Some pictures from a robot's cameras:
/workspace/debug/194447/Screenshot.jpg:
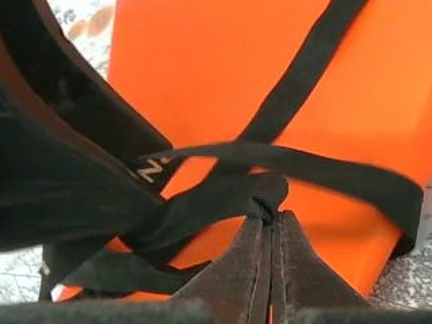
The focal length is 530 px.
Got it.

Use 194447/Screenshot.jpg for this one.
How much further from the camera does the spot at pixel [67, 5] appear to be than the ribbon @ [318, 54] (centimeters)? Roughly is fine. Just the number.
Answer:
34
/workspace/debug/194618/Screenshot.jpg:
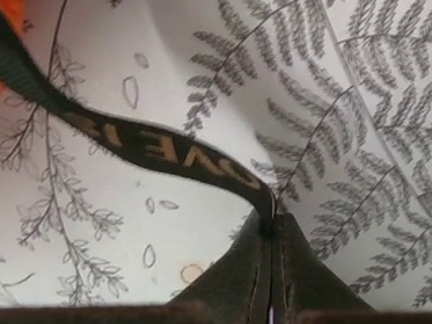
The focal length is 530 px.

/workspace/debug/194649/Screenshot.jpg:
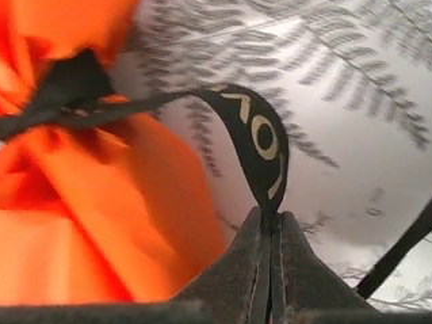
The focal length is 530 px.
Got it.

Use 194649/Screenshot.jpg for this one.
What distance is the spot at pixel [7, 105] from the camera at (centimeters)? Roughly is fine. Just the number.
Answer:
17
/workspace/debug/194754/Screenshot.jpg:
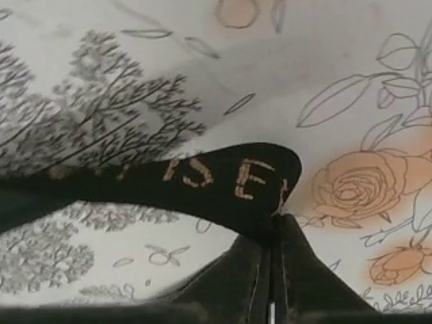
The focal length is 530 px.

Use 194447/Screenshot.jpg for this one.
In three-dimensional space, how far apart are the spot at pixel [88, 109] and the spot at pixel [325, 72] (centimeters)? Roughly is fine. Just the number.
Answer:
13
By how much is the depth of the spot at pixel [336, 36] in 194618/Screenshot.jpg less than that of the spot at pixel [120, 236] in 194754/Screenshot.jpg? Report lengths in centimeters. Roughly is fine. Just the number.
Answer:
3
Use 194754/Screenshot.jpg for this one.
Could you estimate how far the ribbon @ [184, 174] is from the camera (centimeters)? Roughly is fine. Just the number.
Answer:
14
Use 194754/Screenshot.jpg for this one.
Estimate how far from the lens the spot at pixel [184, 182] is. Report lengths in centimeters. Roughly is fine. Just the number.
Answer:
14
